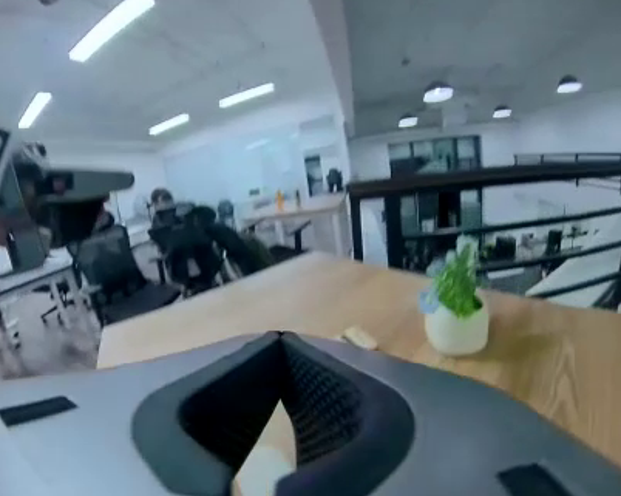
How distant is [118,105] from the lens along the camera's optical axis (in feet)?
11.779

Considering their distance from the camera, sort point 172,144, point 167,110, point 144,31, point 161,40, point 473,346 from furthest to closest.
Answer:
point 172,144 > point 167,110 > point 161,40 > point 144,31 > point 473,346

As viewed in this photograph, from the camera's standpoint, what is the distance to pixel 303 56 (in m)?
3.744

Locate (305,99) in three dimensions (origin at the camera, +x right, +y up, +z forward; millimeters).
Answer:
(-65, 3313, 4594)

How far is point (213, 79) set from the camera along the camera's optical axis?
3.889 meters

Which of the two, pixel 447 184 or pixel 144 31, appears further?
pixel 144 31

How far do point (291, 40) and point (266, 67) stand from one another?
943mm

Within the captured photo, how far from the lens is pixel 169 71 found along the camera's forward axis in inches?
123.30

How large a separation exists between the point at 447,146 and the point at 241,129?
540.7 cm

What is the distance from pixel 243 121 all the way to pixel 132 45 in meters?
3.043

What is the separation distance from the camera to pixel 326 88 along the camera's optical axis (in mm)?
4438

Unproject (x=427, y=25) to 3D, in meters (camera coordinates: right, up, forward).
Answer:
(2.083, 3.592, 2.689)

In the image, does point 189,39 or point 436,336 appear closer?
point 436,336

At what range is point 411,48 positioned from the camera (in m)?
3.399

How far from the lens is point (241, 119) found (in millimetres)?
4941

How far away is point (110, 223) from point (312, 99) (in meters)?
4.730

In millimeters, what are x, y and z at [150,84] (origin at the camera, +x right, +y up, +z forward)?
(-3161, 3219, 3306)

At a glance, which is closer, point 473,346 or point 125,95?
point 473,346

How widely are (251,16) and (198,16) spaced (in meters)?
0.784

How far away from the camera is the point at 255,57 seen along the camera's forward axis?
350.7 cm

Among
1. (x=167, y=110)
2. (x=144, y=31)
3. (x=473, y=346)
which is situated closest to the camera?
(x=473, y=346)

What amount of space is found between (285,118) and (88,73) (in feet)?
13.377

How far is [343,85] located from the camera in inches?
100.50
